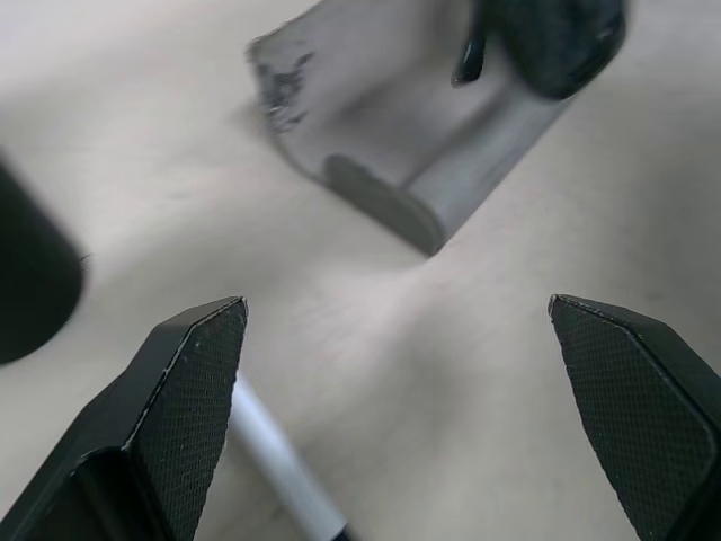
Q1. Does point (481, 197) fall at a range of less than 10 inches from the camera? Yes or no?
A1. Yes

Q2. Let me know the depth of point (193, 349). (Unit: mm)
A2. Around 74 millimetres

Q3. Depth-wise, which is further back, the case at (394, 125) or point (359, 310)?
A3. The case at (394, 125)

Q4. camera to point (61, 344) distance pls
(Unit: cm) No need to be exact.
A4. Around 17 centimetres

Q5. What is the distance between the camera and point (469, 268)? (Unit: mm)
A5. Around 175 millimetres

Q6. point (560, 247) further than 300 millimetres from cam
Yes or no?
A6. No

